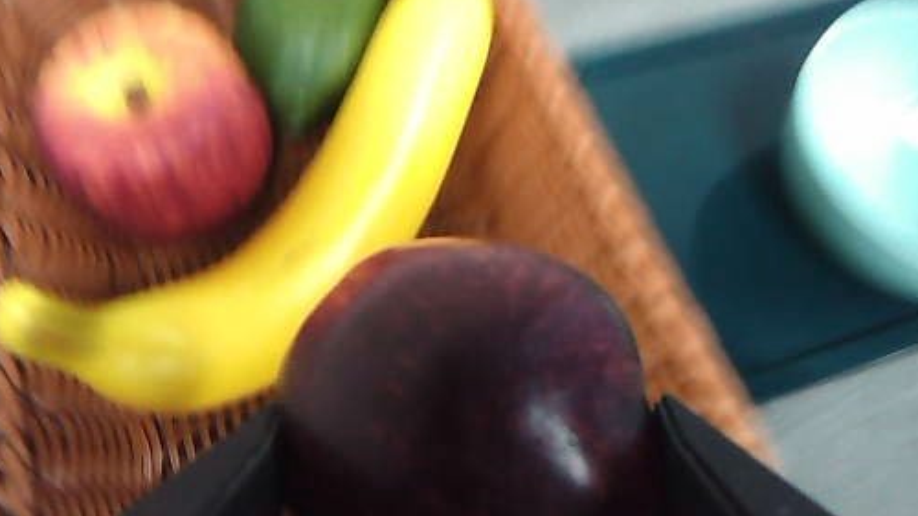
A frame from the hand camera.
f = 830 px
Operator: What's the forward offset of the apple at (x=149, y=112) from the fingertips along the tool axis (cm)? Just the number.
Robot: 14.4
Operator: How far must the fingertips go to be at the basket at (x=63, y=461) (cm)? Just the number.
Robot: 15.8
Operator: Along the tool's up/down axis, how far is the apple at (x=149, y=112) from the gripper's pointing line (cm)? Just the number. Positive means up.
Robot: 1.4
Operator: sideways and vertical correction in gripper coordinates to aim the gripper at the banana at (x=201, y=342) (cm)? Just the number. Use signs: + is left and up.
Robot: 7.8, -4.2
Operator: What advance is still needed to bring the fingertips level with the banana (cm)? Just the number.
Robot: 10.4
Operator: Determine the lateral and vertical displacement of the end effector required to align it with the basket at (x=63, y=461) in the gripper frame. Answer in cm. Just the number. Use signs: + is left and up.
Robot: 11.3, -6.9
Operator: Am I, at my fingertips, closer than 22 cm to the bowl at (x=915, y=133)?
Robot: No.
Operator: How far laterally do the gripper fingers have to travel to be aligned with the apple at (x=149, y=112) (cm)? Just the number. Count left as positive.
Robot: 9.9
